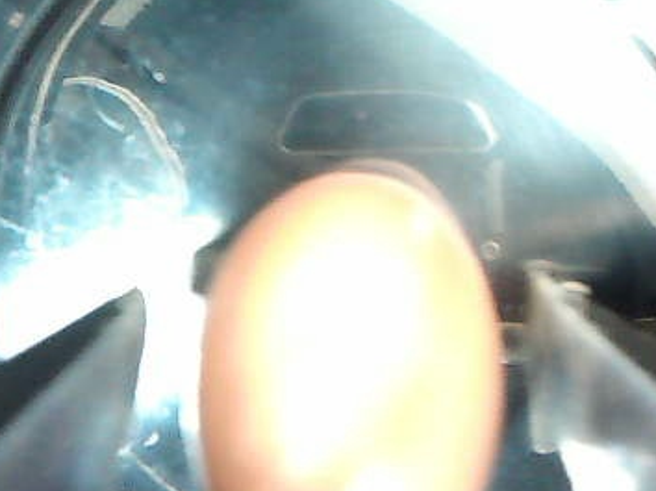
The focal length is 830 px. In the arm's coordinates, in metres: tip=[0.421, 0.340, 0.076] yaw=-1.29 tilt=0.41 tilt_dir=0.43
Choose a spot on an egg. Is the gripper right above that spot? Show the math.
Egg: pixel (349, 375)
Spot straight below the gripper: (358, 299)
Gap right in the picture ~ 0.001 m
Gap up in the picture ~ -0.003 m
Picture right, in the arm's axes = (cos(yaw), sin(yaw)) = (cos(-1.29), sin(-1.29)) = (0.277, -0.961)
Picture up, in the arm's axes = (-sin(yaw), cos(yaw)) = (0.961, 0.277)
Move = gap right * picture right + gap up * picture up = 0.001 * (0.277, -0.961) + (-0.003) * (0.961, 0.277) = (-0.003, -0.002) m
New position = tip + move = (0.421, 0.340) + (-0.003, -0.002) = (0.418, 0.338) m
Length of the move = sqrt((-0.003)**2 + (-0.002)**2) = 0.004 m
Lined up (within 0.02 m)? 0.004 < 0.02, so yes
